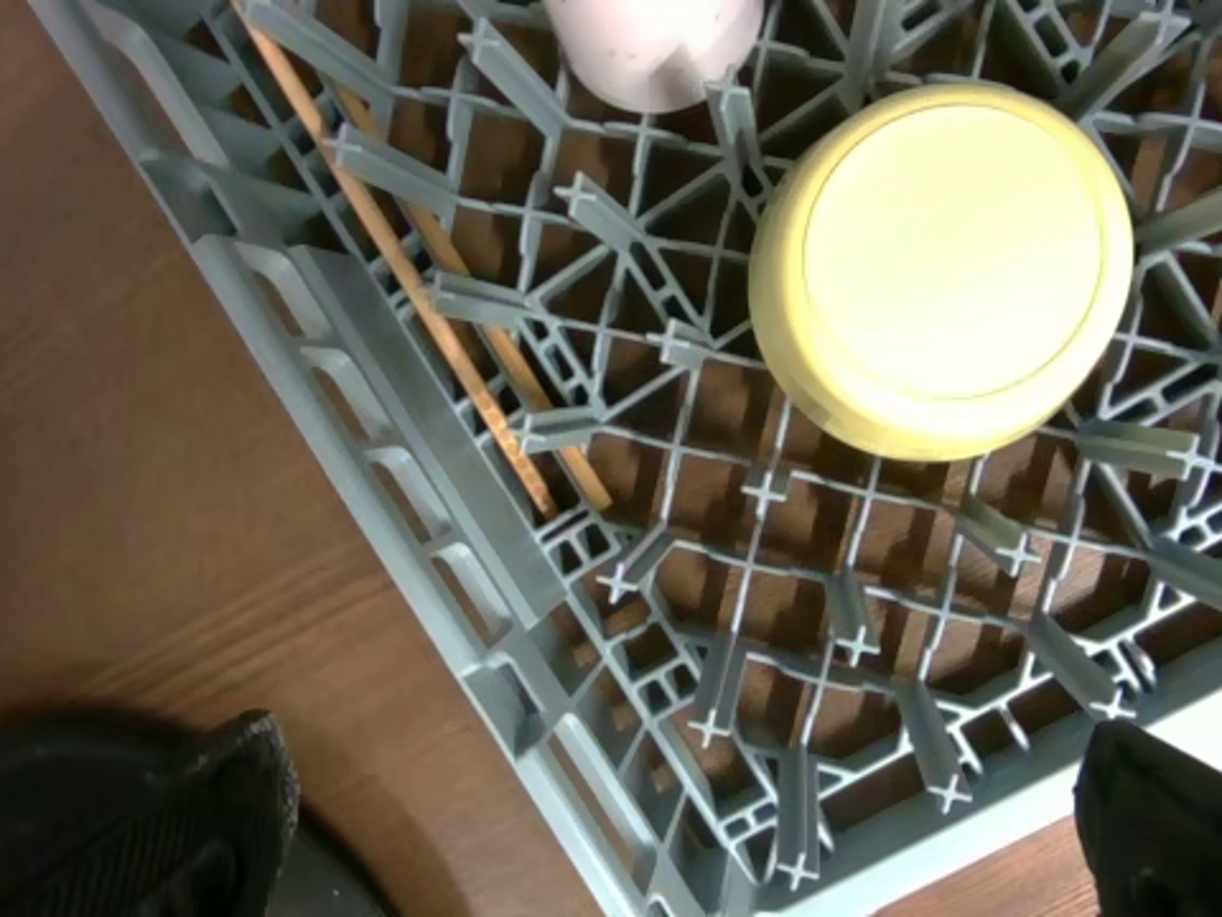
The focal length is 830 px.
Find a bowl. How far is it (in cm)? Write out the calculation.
Position in the image: (943, 268)
Edge pixels: (815, 144), (1069, 398)
Size in pixels = sqrt((1069 - 815)**2 + (398 - 144)**2) = 359 px
Physical size ~ 10.2 cm
Distance = focal length * physical size / size in pixels = 830 * 10.2 / 359 = 23.6 cm
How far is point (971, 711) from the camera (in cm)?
32.0
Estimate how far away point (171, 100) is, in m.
0.288
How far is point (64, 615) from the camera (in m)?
0.395
